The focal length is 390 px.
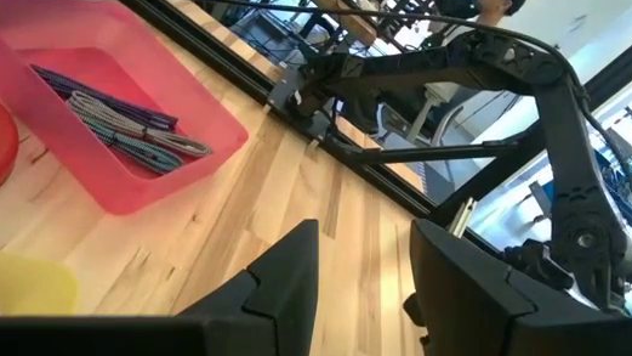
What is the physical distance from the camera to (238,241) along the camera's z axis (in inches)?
18.40

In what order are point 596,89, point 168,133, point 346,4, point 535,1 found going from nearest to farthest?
point 168,133 → point 596,89 → point 346,4 → point 535,1

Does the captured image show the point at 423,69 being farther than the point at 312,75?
No

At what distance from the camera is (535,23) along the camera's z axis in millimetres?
4119

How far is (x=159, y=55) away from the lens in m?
0.517

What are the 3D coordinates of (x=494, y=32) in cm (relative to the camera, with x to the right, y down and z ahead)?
(20.7, -16.9, 44.3)

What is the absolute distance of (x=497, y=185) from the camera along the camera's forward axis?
0.734 meters

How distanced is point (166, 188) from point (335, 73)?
35.9cm

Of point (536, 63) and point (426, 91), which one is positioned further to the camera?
point (426, 91)

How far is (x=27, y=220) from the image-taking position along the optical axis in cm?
33.7

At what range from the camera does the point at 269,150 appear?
636mm

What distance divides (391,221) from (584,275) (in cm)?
40.9

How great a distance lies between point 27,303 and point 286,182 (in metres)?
0.372

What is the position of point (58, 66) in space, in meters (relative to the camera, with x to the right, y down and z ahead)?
(-0.305, -0.133, 0.473)

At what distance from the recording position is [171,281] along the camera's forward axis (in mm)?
382

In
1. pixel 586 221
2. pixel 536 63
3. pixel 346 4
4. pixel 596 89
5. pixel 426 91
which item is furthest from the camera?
pixel 426 91

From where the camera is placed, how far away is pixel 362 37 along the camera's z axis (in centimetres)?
183.6

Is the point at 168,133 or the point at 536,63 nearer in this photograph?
the point at 536,63

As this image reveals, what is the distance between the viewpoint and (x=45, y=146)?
39.1 cm

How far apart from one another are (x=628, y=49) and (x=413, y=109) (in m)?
1.807

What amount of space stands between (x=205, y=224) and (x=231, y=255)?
0.047 meters

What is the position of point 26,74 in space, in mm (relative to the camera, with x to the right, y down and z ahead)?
(-263, -94, 362)
